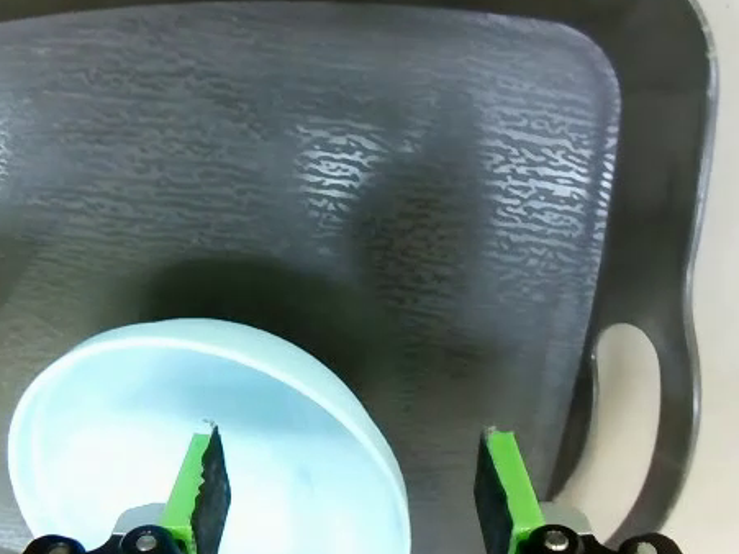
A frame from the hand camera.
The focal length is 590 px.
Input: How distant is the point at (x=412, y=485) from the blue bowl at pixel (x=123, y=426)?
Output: 10.0 centimeters.
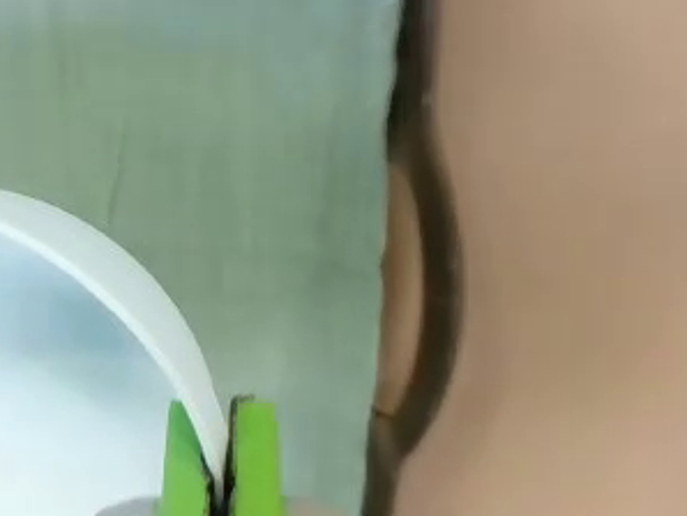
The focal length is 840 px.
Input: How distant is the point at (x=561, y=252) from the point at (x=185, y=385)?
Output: 17.0 centimeters.
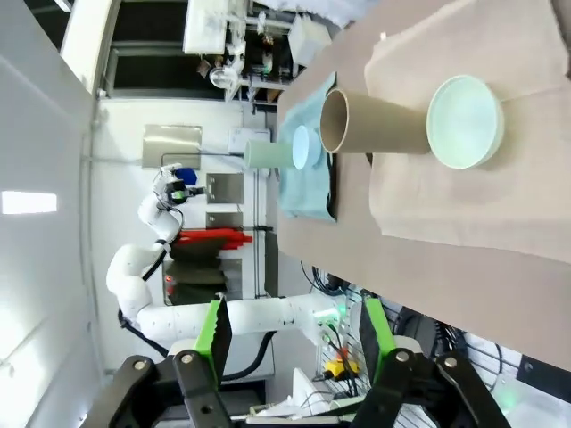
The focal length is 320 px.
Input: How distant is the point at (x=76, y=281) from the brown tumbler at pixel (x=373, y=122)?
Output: 391.8 centimeters.
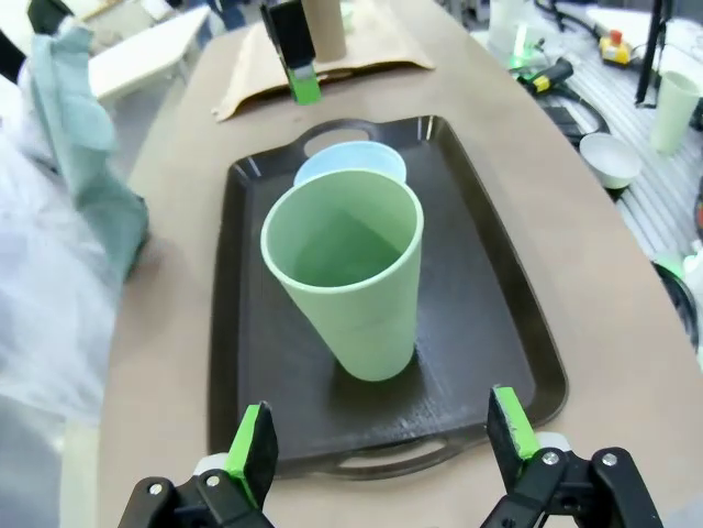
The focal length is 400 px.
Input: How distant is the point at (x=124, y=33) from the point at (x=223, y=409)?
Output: 449.9 centimeters.
